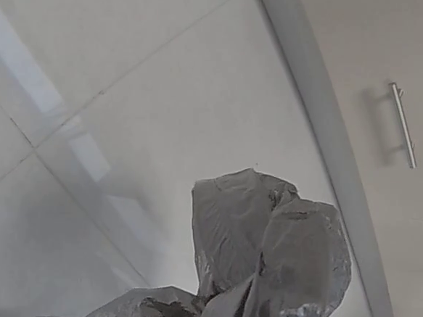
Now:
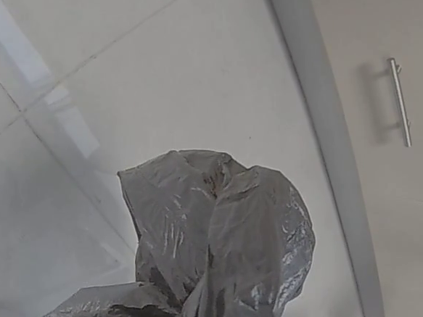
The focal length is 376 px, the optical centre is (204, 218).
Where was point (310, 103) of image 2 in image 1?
[315, 127]
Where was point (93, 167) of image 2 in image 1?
[105, 192]
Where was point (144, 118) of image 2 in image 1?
[153, 150]
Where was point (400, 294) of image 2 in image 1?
[412, 313]
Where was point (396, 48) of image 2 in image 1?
[397, 73]
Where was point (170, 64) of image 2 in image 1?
[177, 97]
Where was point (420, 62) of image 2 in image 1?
[421, 85]
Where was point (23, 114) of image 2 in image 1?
[35, 150]
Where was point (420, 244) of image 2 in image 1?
out of view
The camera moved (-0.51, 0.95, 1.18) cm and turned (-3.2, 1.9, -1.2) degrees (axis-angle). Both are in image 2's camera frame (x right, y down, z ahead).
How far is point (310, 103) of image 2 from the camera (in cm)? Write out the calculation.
Match in image 1: (315, 127)
Lens distortion: too large to triangulate
Depth: about 71.7 cm
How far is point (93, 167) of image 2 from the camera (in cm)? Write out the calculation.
Match in image 1: (105, 192)
Lens distortion: small
Corrected for the turn = (105, 192) rotated by (3.2, -1.9, 1.2) degrees = (92, 168)
Parallax in x = 92 - 93 = -1 px, too small to triangulate
Depth: about 43.3 cm
